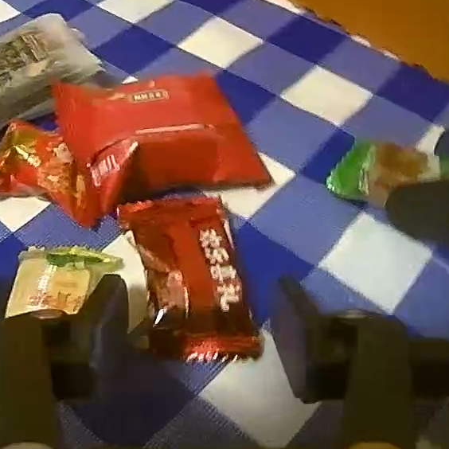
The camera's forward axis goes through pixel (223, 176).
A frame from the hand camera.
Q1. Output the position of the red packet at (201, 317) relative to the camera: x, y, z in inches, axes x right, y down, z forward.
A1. (0.0, 1.9, 6.3)

